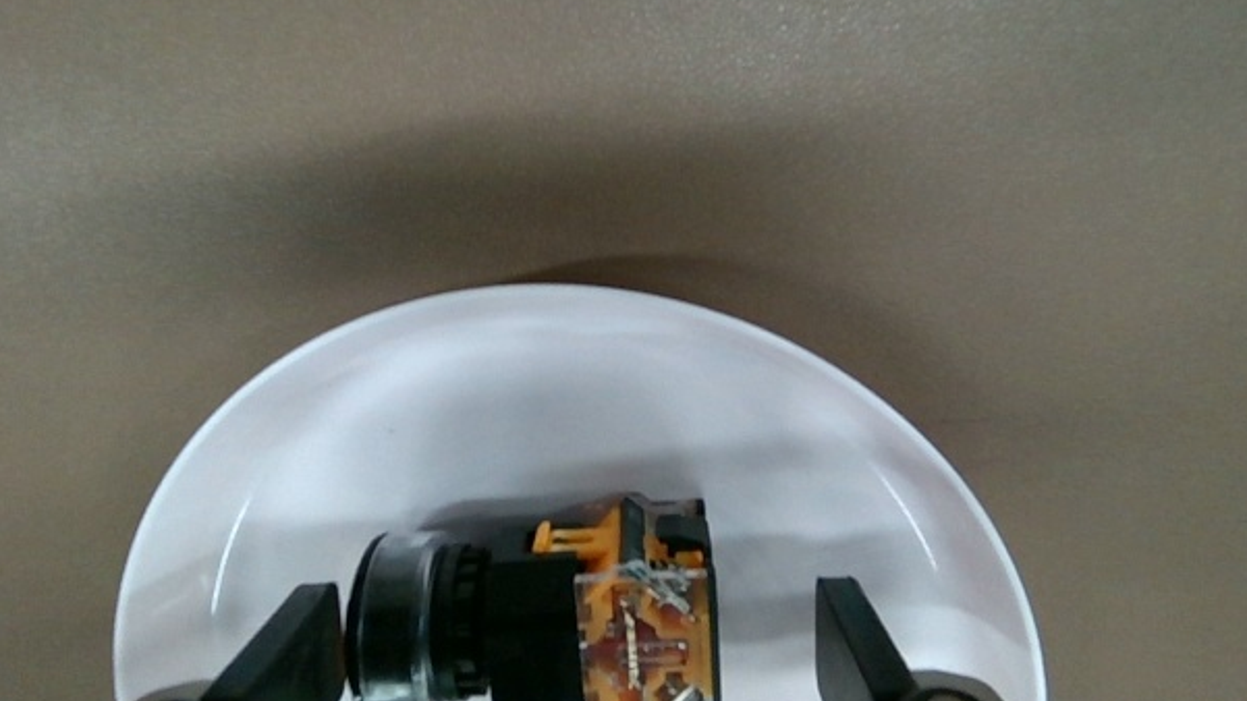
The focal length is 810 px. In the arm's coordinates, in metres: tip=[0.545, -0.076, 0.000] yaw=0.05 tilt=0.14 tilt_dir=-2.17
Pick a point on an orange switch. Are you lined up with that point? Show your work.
Orange switch: at (565, 621)
Where the gripper would land: (578, 593)
Error right in the image ≈ 0.000 m
Error up in the image ≈ 0.007 m (measured parallel to the ground, though from here the point appears below the landing spot)
Image right, in the arm's axes = (cos(yaw), sin(yaw)) = (cos(0.05), sin(0.05)) = (0.999, 0.050)
Image up, in the arm's axes = (-sin(yaw), cos(yaw)) = (-0.050, 0.999)
Move = error right × image right + error up × image up = 0.000 × (0.999, 0.050) + 0.007 × (-0.050, 0.999) = (0.000, 0.007) m
Goal = tip + move = (0.545, -0.076) + (0.000, 0.007) = (0.545, -0.069) m
Distance to move = √(0.000² + 0.007²) = 0.007 m
Lined up (within 0.02 m)? 0.007 < 0.02, so yes
